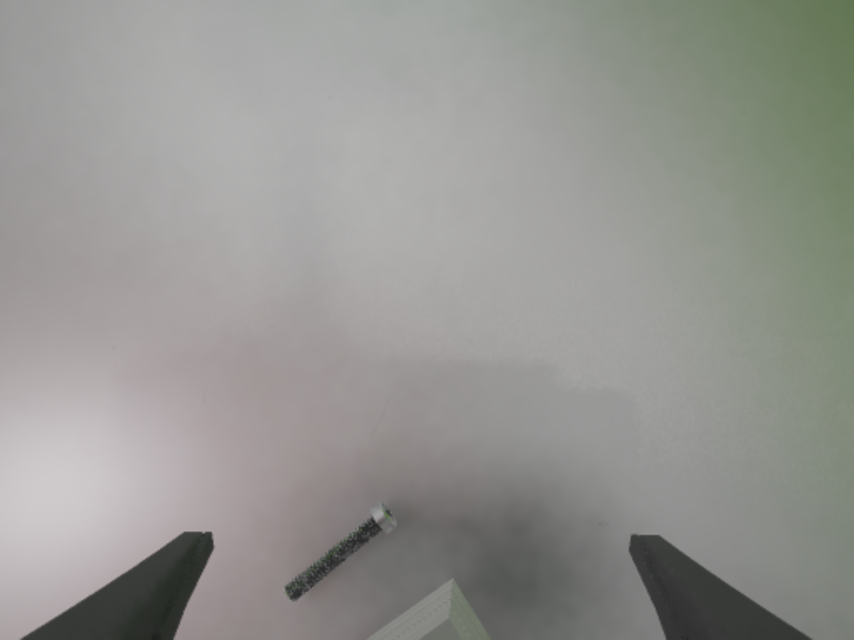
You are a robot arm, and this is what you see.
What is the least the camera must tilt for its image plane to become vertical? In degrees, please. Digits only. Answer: 78
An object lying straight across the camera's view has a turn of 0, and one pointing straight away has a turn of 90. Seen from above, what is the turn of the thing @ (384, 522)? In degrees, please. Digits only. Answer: 38
